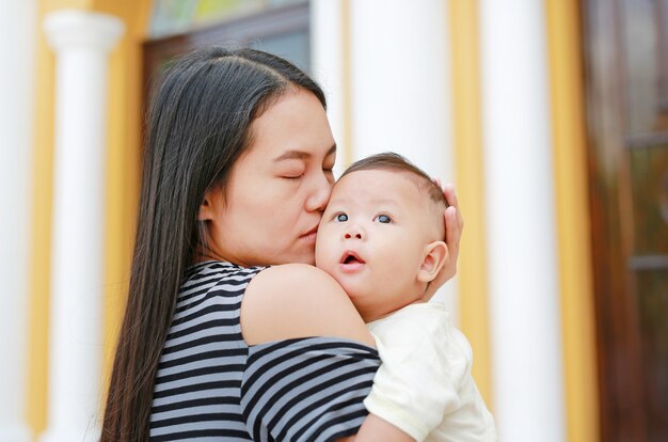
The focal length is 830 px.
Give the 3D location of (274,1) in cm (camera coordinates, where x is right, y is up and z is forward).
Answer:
(-32, 117, 444)

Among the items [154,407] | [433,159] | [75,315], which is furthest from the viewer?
[75,315]

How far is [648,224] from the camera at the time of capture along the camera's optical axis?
315 cm

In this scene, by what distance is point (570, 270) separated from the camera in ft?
10.5

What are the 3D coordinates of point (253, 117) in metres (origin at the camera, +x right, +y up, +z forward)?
(-0.12, 0.15, 1.23)

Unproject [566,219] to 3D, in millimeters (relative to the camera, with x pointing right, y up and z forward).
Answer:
(900, 6, 3229)

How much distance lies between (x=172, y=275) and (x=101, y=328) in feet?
10.7

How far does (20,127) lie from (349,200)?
3.88 metres

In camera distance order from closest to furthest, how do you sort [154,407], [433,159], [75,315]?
[154,407], [433,159], [75,315]

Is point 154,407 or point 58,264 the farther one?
point 58,264

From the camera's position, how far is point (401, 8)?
3102 millimetres

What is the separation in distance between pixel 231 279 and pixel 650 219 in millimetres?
2410

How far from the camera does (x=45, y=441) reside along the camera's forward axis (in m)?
4.28

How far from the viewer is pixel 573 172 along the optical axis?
10.6 feet

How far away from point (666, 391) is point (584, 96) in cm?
117

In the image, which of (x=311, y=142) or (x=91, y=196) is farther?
(x=91, y=196)

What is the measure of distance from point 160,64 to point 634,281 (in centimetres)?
293

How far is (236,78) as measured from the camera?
1.26 metres

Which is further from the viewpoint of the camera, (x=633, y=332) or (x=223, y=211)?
(x=633, y=332)

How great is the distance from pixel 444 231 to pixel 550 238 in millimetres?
1778

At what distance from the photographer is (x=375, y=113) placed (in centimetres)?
310

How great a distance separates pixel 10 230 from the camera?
461 centimetres

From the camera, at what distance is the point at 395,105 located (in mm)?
3062
